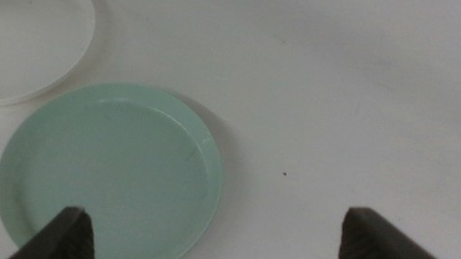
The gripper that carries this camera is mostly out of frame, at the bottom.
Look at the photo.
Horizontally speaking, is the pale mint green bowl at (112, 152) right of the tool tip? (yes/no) no
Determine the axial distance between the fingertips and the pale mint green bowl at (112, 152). 34.7 centimeters forward.
